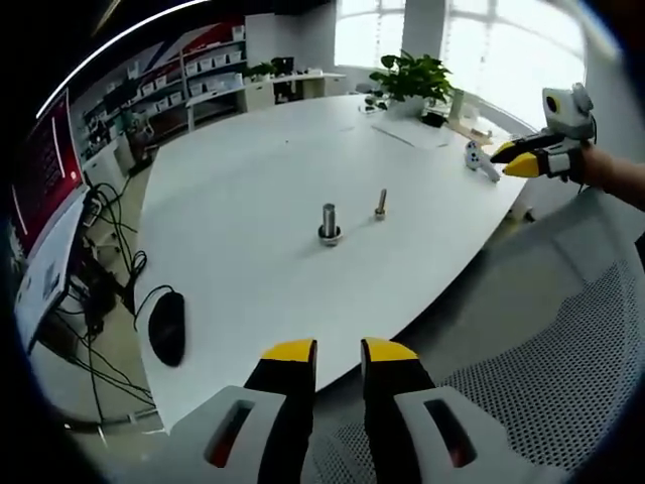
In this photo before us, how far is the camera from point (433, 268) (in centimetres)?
31.5

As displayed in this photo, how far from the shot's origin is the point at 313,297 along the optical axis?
282mm

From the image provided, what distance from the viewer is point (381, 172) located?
49.1cm

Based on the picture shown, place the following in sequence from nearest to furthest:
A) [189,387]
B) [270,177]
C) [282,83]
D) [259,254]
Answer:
[189,387] < [259,254] < [270,177] < [282,83]

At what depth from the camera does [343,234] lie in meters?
0.357

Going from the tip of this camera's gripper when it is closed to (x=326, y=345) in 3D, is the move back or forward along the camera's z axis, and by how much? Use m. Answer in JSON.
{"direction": "forward", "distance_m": 0.116}

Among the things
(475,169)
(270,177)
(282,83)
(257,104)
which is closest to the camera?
(270,177)

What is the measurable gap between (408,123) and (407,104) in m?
0.125

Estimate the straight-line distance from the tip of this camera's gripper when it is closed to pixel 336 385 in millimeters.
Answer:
144

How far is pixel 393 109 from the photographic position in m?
0.821

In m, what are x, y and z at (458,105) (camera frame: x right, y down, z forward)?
(0.725, -0.826, 0.903)

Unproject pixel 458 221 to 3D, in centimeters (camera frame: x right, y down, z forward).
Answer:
(25.5, -5.0, 39.0)

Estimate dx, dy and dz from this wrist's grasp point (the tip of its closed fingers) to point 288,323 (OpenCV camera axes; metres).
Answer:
(-0.057, 0.049, 0.133)

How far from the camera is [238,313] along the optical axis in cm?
26.2

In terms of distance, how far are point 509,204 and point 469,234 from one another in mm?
270

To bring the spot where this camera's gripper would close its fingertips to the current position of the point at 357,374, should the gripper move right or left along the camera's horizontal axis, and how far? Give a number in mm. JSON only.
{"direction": "right", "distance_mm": 29}

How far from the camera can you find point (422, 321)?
26.5 cm

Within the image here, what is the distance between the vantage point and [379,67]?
270.9 centimetres

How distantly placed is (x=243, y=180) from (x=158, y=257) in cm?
26.7

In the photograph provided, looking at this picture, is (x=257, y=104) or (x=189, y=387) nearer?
(x=189, y=387)

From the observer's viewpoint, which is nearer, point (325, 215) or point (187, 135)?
point (325, 215)

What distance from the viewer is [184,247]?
33.2 centimetres

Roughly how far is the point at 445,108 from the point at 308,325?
1437 millimetres

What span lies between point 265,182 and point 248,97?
2.940 meters

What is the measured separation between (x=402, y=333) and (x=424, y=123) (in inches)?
38.39

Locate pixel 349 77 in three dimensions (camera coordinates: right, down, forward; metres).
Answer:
(0.277, -3.327, 3.259)

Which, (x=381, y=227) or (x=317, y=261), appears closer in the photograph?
(x=317, y=261)
